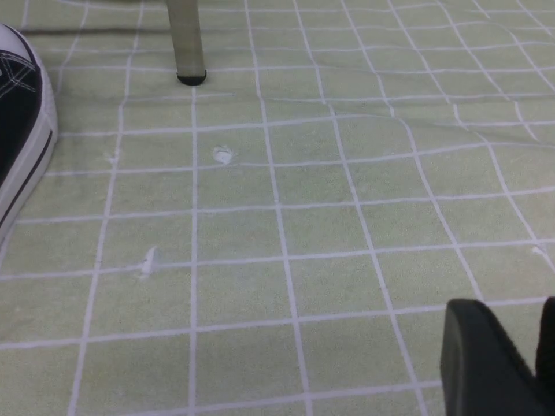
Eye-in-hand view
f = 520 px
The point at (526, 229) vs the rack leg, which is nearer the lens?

point at (526, 229)

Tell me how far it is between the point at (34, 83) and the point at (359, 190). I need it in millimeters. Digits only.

210

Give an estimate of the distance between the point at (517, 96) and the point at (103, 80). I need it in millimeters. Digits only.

329

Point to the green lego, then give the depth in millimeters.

green lego not visible

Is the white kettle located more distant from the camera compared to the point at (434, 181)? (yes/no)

no white kettle in view

